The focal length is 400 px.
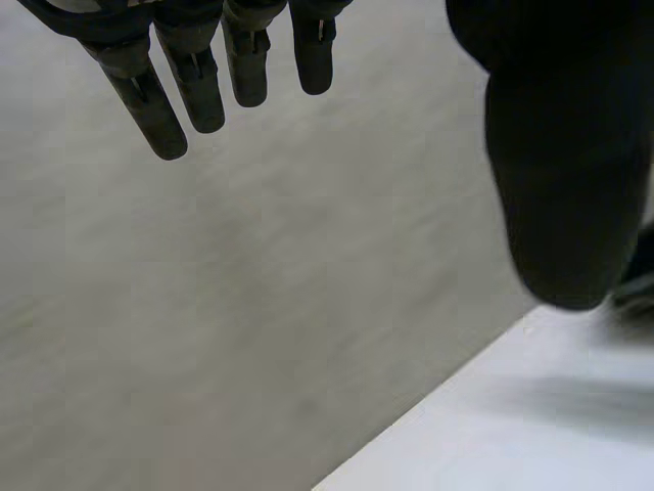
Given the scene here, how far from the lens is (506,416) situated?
575mm

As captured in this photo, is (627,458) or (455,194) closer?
(627,458)

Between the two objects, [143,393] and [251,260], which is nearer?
[143,393]

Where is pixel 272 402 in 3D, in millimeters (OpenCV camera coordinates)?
(-86, 238, 620)

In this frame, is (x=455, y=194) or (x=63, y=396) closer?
(x=63, y=396)

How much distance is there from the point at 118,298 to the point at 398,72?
0.70 m

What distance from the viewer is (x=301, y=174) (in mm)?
712

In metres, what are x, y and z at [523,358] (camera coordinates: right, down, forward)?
(0.352, 0.197, 0.718)

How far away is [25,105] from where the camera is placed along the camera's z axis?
537 millimetres

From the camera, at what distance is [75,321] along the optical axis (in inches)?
20.49

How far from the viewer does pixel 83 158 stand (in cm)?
55.8

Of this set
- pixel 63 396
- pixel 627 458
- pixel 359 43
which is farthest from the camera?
pixel 359 43

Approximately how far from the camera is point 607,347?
2.061ft

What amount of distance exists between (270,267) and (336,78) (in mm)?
403

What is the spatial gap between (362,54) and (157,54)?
0.41m

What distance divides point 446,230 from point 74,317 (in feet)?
2.23

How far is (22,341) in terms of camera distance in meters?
0.49

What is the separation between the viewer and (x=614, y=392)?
52.2 cm

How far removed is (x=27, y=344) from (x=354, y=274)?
1.594 ft

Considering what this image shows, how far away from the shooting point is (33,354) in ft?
1.62

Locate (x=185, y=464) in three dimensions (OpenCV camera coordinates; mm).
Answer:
(-197, 299, 551)

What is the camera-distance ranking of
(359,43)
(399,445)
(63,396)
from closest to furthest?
(63,396) < (399,445) < (359,43)

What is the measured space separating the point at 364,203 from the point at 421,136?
0.23 m
